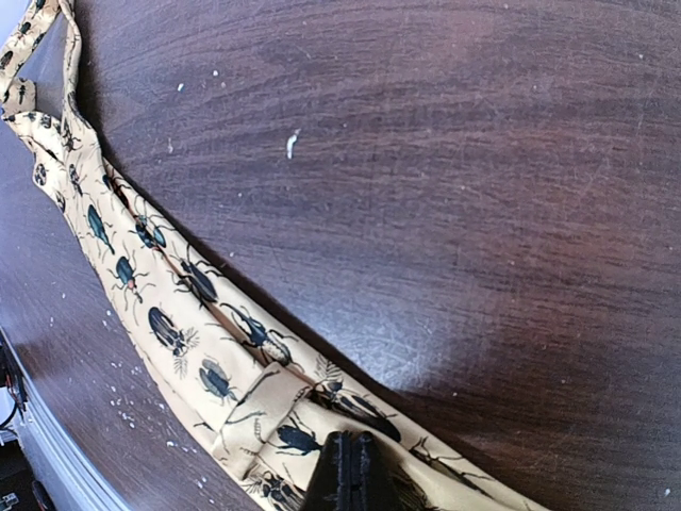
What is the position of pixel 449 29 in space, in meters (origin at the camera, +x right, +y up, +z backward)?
(0.027, 0.057, -0.078)

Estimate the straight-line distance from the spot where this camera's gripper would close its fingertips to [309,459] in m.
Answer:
0.014

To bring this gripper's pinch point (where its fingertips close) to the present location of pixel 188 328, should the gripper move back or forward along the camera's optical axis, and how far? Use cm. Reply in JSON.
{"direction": "forward", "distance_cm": 2.6}

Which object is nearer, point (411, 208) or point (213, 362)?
point (411, 208)

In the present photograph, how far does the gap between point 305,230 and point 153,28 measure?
139 mm

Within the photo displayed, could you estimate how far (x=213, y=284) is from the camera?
0.116 metres

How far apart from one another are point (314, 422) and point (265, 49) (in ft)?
0.381

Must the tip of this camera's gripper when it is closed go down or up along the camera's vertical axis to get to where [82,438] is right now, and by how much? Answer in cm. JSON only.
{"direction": "down", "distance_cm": 10.3}

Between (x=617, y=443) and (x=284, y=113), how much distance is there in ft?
0.427

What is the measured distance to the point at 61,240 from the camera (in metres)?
0.197

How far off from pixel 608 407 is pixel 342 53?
0.116 meters

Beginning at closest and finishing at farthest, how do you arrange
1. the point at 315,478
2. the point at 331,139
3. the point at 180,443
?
the point at 315,478
the point at 331,139
the point at 180,443

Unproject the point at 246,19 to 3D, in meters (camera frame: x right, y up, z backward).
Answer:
(-0.036, 0.084, -0.108)

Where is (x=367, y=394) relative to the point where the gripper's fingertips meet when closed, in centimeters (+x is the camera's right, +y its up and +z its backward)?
(0.4, 1.6, -0.1)

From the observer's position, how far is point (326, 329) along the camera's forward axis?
10.0 cm

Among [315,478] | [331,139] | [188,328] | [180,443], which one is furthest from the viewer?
[180,443]

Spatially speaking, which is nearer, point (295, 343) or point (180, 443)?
point (295, 343)

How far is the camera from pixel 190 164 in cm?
12.2

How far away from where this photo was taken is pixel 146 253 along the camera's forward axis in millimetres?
131

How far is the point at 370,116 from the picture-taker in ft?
0.293

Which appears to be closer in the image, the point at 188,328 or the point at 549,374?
the point at 549,374

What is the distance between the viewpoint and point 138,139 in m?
0.140

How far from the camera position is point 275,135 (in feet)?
0.341

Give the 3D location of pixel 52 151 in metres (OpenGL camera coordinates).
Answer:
(-0.206, 0.071, -0.188)

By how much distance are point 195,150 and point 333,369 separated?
0.297 feet

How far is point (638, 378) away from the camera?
6.2 centimetres

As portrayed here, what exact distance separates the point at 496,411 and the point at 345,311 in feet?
0.157
